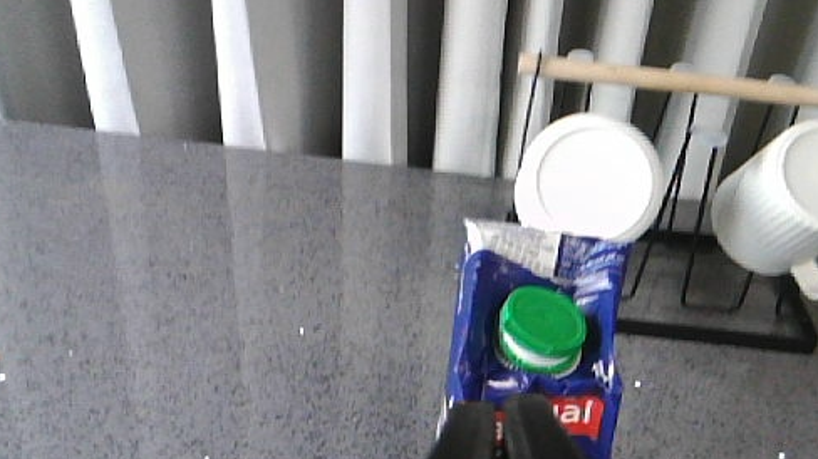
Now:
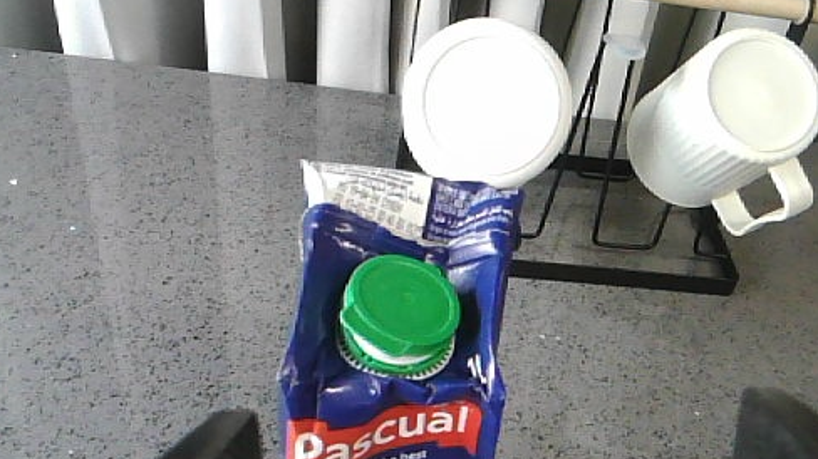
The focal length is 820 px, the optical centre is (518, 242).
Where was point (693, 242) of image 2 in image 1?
[774, 306]
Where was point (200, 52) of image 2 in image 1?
[336, 144]
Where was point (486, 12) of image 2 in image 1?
[586, 109]
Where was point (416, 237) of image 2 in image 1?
[549, 276]
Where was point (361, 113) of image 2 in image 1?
[472, 193]
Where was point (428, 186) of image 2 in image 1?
[557, 240]
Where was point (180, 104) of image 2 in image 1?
[322, 186]
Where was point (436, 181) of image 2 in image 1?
[563, 236]
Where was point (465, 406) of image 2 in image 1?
[590, 399]
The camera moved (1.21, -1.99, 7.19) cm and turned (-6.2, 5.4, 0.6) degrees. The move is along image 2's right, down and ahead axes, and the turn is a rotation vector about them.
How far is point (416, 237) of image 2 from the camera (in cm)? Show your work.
Match in image 1: (549, 276)
Lens distortion: small
Without the rotation = (549, 276) rotated by (6.2, -5.4, -0.6) degrees = (471, 187)
Disparity in x = 471 - 416 = 55 px
Pixels from centre = 471 - 518 = -47 px
Depth = (focal length * move right - pixels from centre * move ahead) / disparity = (820 * 1.21 - (-47) * 7.19) / 55 = (992.2 - (-337.93)) / 55 = 1330.13 / 55 = 24.2 cm
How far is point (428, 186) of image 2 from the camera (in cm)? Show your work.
Match in image 1: (557, 240)
Lens distortion: small
Without the rotation = (557, 240) rotated by (6.2, -5.4, -0.6) degrees = (479, 151)
Disparity in x = 479 - 428 = 51 px
Pixels from centre = 479 - 518 = -39 px
Depth = (focal length * move right - pixels from centre * move ahead) / disparity = (820 * 1.21 - (-39) * 7.19) / 51 = (992.2 - (-280.41)) / 51 = 1272.61 / 51 = 25.0 cm
